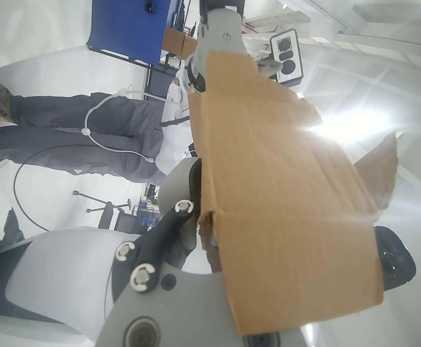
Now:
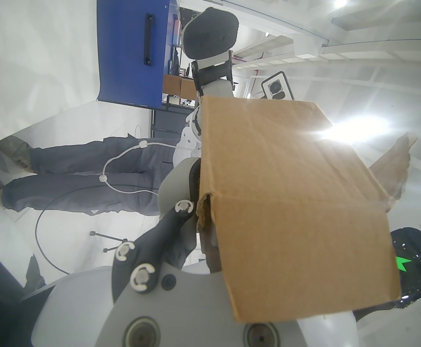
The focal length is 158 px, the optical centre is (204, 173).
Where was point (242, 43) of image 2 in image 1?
[257, 11]
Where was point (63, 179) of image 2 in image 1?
[45, 133]
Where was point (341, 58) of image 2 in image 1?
[355, 50]
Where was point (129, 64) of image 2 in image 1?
[128, 8]
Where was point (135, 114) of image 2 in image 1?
[129, 71]
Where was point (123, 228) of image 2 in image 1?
[108, 191]
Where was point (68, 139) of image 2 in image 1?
[52, 90]
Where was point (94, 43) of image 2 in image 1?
out of view
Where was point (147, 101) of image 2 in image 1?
[144, 55]
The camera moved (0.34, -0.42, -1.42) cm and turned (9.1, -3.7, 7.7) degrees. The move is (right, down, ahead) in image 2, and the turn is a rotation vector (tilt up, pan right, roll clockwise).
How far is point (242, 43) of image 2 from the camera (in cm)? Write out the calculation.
Same point in image 1: (257, 11)
Lens distortion: too large to triangulate
Depth by eye ≈ 642.7 cm
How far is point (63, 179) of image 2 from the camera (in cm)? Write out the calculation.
Same point in image 1: (45, 133)
Lens distortion: too large to triangulate
Depth by eye ≈ 68.4 cm
